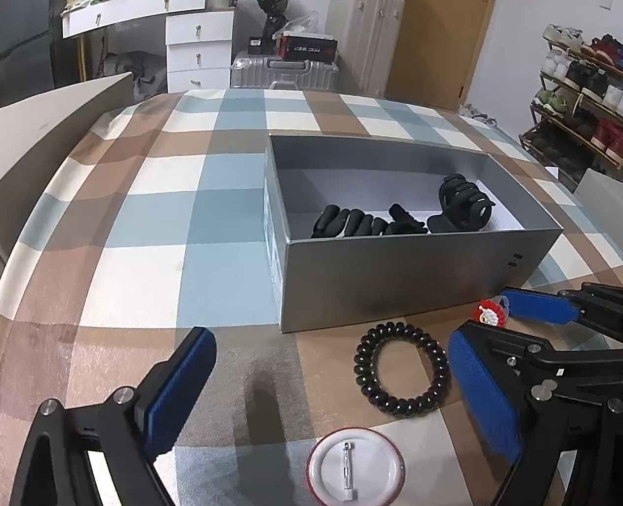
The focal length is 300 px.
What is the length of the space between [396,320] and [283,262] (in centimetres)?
8.4

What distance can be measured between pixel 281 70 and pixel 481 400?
1352mm

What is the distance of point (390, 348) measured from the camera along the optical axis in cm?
15.4

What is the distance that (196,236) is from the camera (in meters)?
0.196

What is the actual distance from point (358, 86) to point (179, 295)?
1558 millimetres

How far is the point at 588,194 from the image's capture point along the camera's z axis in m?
0.352

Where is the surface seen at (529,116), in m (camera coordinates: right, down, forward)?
(1.379, -0.880, 1.431)

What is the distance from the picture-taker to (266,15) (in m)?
1.392

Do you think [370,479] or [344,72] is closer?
[370,479]

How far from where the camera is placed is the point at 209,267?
0.180 metres

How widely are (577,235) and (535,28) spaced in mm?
1993

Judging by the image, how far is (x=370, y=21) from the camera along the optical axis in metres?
1.152

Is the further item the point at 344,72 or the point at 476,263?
the point at 344,72

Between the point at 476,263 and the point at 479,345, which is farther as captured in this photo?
the point at 476,263

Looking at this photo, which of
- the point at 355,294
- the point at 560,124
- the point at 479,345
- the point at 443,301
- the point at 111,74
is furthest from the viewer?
the point at 111,74

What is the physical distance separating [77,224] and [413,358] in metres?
0.256

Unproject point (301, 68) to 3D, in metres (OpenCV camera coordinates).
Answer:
(-0.056, -0.786, 1.129)

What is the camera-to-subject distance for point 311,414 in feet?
0.412

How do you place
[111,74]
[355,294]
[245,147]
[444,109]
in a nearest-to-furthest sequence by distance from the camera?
[355,294]
[245,147]
[111,74]
[444,109]

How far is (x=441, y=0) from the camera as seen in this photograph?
1404 mm

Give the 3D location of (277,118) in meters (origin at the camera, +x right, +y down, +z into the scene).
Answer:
(-0.045, -0.171, 0.360)

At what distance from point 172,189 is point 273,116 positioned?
194 mm

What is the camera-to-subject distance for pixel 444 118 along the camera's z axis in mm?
484
